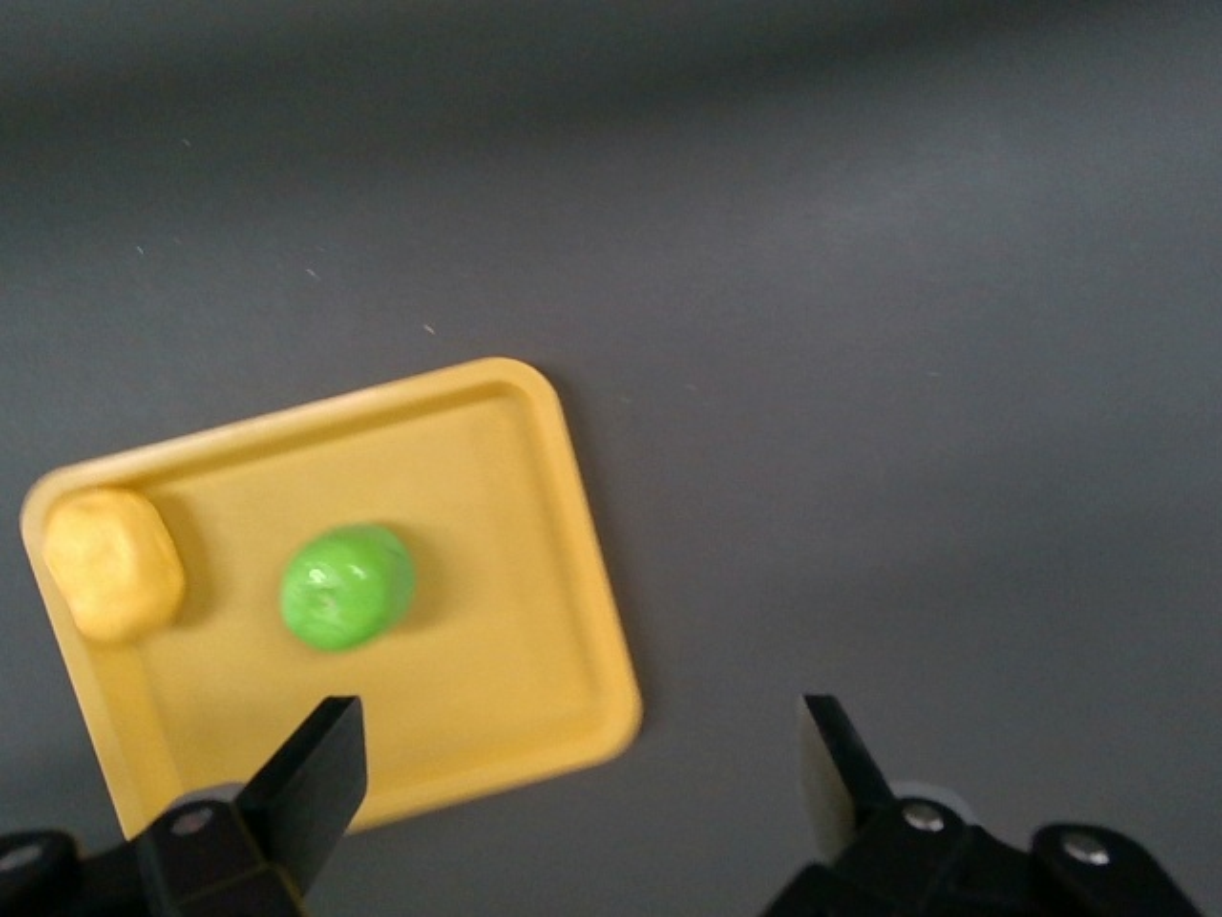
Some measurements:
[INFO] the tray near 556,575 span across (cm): 33.7
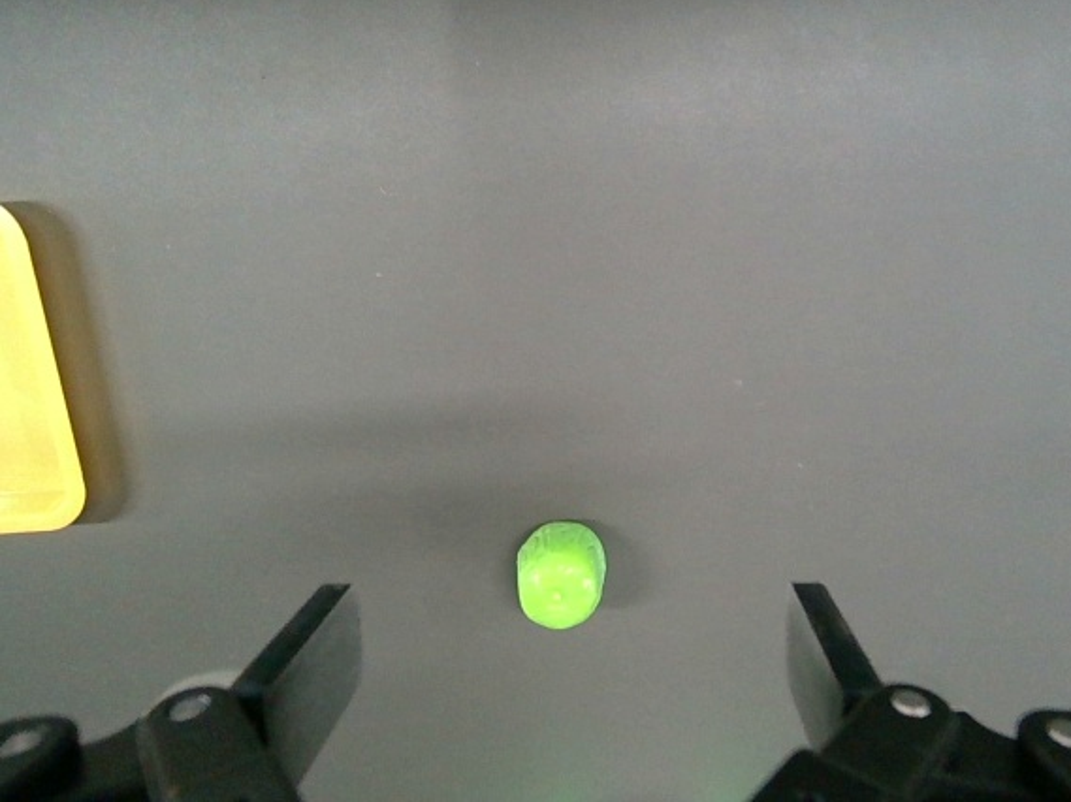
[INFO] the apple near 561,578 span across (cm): 6.9
